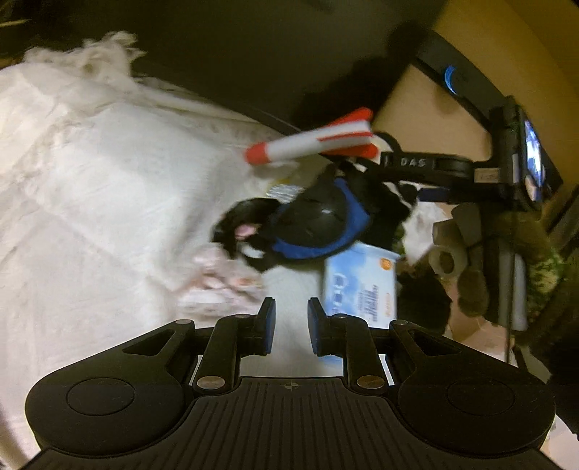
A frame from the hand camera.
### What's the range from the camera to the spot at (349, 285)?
265 millimetres.

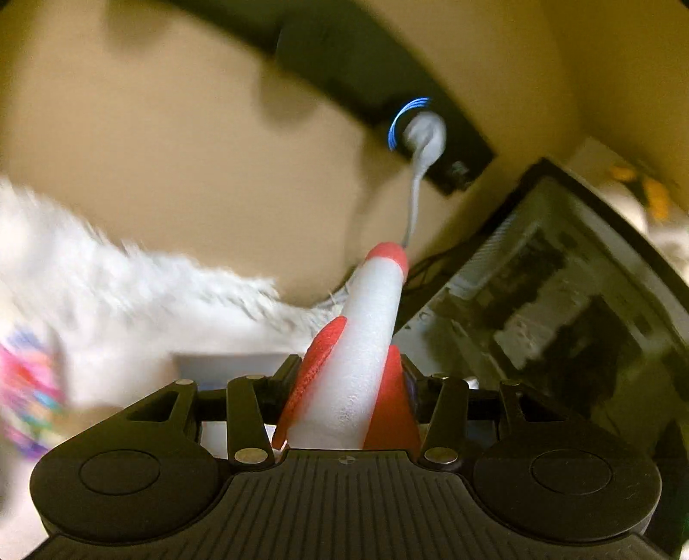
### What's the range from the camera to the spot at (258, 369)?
321 millimetres.

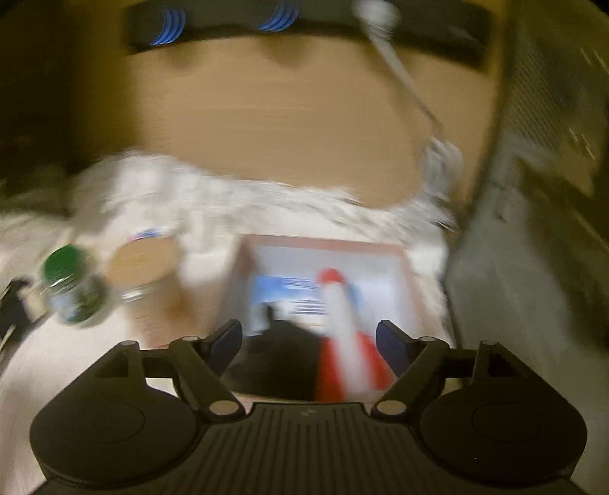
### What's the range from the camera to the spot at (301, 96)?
315 millimetres.

